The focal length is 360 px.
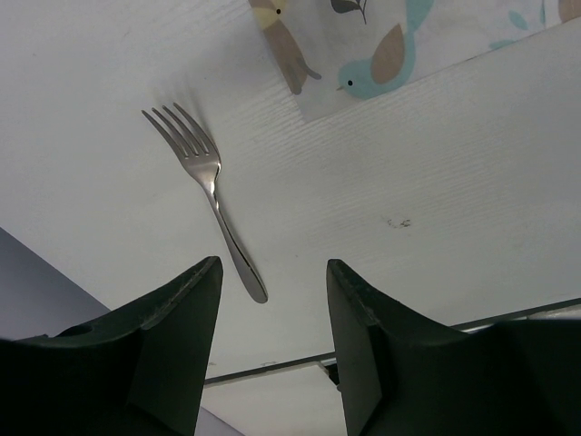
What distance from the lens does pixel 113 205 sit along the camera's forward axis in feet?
0.839

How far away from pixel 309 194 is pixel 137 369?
182 mm

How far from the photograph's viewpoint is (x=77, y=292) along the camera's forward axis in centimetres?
32.7

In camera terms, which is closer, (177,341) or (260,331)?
(177,341)

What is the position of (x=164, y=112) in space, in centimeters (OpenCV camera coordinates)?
(-7.1, -6.5, 20.7)

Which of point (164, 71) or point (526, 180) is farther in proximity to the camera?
point (526, 180)

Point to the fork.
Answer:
(217, 204)

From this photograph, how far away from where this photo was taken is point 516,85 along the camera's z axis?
7.22 inches

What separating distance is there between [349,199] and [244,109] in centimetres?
8.9

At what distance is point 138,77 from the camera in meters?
0.194

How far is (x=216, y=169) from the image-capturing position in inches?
9.00

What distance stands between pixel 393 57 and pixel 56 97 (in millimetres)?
191

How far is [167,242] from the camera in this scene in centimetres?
27.6

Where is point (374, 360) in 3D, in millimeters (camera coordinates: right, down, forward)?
(19, 29, 76)

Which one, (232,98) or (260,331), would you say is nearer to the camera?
(232,98)

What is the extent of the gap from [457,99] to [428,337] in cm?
16.5

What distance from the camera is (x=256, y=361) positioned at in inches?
15.17

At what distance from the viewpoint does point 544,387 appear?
0.106ft
